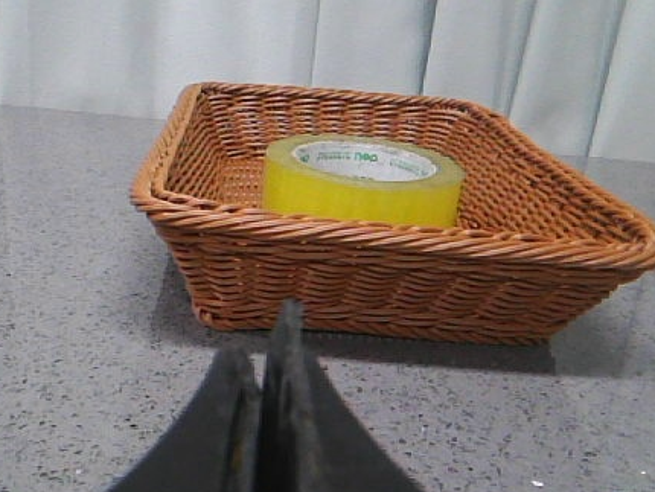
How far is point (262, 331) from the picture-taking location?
35.4 centimetres

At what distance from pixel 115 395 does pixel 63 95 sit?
1.768 ft

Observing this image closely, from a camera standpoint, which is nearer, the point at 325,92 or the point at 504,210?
the point at 504,210

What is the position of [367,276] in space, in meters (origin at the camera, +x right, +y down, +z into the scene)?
(0.017, 0.013, 0.326)

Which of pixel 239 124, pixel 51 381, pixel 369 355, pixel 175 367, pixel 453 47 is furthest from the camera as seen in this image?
pixel 453 47

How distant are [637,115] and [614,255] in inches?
21.71

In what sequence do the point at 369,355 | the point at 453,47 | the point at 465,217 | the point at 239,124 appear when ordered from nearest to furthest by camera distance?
the point at 369,355, the point at 465,217, the point at 239,124, the point at 453,47

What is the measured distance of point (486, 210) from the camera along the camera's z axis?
0.500 metres

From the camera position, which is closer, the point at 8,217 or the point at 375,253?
the point at 375,253

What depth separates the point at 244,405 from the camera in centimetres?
10.0

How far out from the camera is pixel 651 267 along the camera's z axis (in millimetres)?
328

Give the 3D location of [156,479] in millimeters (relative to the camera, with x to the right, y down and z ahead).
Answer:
(-18, 24, 78)

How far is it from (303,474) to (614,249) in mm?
277

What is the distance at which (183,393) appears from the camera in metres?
0.298

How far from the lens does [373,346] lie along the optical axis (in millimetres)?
356

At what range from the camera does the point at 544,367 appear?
0.359 m

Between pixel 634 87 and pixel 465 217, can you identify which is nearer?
pixel 465 217

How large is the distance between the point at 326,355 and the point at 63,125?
1.541 feet

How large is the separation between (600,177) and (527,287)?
445 mm

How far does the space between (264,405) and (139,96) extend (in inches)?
27.41

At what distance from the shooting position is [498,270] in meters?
0.323

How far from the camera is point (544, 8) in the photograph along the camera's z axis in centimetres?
76.1

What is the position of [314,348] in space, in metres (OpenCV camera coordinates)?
(-0.006, 0.047, 0.345)
